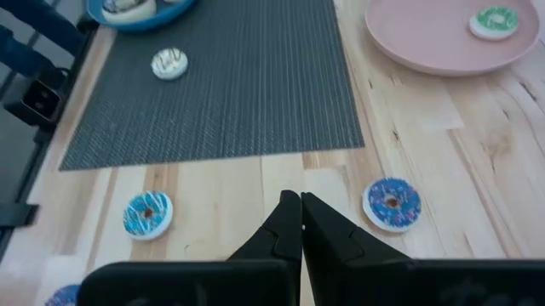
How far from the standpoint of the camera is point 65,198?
30.8 cm

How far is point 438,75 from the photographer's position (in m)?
0.33

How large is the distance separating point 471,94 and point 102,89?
1.558 feet

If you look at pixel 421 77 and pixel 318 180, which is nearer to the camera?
pixel 318 180

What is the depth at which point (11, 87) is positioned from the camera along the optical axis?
0.34 meters

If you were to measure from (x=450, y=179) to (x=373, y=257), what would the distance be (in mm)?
252

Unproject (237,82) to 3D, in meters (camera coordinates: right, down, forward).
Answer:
(-0.047, -0.096, 0.363)

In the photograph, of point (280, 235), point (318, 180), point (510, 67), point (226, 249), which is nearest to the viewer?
point (280, 235)

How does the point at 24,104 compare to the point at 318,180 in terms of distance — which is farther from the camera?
the point at 24,104

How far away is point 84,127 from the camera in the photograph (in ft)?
1.18

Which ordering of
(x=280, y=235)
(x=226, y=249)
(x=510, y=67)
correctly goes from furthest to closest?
(x=510, y=67), (x=226, y=249), (x=280, y=235)

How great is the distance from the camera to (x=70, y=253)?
27.5cm

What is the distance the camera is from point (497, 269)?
3.5 cm

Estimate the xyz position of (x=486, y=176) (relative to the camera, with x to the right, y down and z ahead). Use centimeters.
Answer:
(20.3, 1.9, 26.0)

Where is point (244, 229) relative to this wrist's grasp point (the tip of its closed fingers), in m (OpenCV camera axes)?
(-0.038, 0.052, 0.155)

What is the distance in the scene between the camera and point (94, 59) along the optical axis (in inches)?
16.95

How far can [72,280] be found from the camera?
26.1 cm

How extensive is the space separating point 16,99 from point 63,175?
10.4 centimetres

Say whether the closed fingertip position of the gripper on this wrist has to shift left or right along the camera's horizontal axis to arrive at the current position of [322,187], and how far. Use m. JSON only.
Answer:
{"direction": "right", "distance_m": 0.038}

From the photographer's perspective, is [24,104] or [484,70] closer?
[484,70]

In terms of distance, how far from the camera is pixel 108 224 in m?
0.28

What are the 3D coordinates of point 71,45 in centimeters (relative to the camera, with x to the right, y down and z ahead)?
(-33.8, -18.5, 45.8)

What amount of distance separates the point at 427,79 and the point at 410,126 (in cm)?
7.4

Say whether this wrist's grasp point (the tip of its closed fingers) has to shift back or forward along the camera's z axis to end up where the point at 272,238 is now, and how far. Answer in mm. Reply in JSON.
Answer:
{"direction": "back", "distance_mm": 41}

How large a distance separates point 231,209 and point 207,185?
39mm

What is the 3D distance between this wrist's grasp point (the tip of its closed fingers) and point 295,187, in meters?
0.17

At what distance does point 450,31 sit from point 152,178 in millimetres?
410
